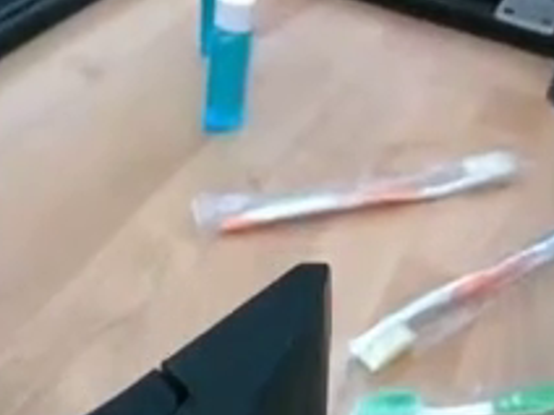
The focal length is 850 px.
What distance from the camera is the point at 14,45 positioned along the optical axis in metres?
0.594

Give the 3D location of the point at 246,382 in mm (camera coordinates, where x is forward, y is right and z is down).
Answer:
(74, -2, 15)

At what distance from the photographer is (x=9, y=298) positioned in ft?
1.384

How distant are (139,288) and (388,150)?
190 millimetres

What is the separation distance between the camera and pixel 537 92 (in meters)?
0.614

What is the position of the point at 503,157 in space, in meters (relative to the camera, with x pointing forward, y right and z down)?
(0.533, 0.146, -0.032)

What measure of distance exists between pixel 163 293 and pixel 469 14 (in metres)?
0.377

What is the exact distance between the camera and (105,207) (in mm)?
478

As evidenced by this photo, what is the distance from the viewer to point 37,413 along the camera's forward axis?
37.5 centimetres

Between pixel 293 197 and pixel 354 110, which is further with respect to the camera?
pixel 354 110

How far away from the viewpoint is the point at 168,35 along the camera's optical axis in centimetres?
62.7

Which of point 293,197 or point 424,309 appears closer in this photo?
point 424,309

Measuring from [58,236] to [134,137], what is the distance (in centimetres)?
9.6

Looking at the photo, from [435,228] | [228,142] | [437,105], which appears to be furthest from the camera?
[437,105]

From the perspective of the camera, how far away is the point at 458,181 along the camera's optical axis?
20.23 inches

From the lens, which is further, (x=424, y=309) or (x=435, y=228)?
(x=435, y=228)

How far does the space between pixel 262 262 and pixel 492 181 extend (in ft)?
0.541

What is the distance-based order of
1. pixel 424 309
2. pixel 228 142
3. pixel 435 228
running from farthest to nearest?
pixel 228 142 → pixel 435 228 → pixel 424 309

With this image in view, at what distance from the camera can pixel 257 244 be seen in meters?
0.464

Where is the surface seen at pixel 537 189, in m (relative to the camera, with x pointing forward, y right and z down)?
(0.522, 0.165, -0.012)

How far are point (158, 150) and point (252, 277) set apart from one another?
119mm

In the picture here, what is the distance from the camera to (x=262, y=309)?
0.299ft

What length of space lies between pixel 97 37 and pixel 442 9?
274mm
